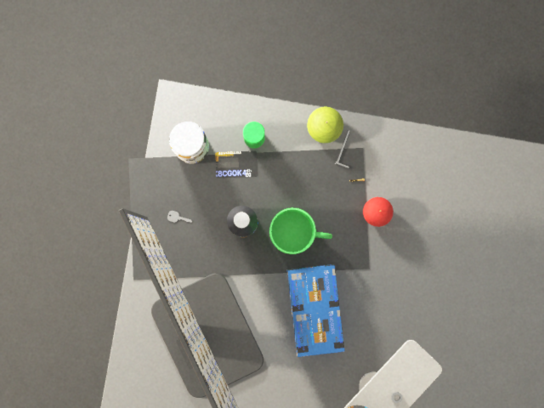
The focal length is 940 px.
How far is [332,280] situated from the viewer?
1.879 meters

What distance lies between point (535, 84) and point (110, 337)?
143.8 cm

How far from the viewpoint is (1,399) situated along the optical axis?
8.774 ft

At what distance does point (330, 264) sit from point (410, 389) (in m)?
0.315

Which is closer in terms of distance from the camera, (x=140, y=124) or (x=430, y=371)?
(x=430, y=371)

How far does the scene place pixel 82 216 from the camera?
270.7cm

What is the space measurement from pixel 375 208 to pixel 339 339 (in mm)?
273

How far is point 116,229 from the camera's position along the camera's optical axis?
8.877 feet

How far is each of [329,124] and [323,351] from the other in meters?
0.456

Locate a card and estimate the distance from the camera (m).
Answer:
(236, 164), 1.955 m

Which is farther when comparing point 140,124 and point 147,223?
point 140,124

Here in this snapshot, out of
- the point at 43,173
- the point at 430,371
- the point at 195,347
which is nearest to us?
the point at 195,347

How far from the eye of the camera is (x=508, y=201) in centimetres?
195.8

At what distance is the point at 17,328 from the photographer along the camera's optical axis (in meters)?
2.686

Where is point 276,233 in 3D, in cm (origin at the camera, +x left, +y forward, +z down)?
(-1.0, 194.4, 6.1)

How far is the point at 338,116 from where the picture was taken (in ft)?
6.261

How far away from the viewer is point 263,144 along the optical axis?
1960 millimetres

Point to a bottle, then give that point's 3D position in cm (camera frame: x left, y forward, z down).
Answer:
(242, 221), at (5.6, 179.0, 3.3)

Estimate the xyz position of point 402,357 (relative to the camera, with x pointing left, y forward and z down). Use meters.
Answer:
(-0.245, 1.758, 0.288)
